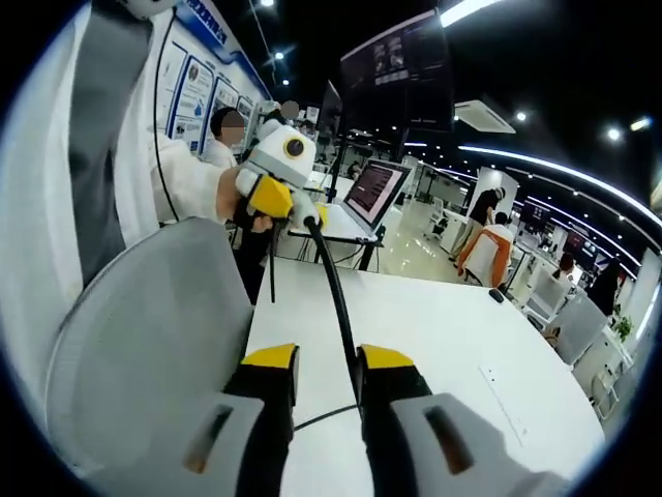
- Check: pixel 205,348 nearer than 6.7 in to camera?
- No
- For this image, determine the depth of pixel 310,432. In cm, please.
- 24.5 cm
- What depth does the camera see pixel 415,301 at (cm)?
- 66.7 cm
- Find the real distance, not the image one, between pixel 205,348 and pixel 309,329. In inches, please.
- 9.4 in
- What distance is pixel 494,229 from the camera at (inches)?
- 82.6 in
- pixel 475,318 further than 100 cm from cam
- No
